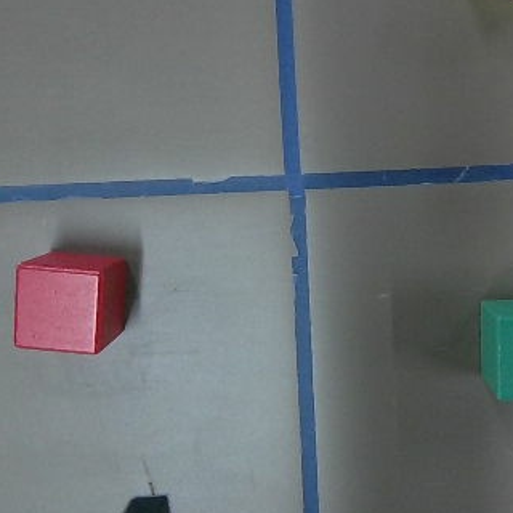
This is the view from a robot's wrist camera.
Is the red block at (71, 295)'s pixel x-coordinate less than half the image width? yes
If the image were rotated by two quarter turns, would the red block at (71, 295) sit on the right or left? right
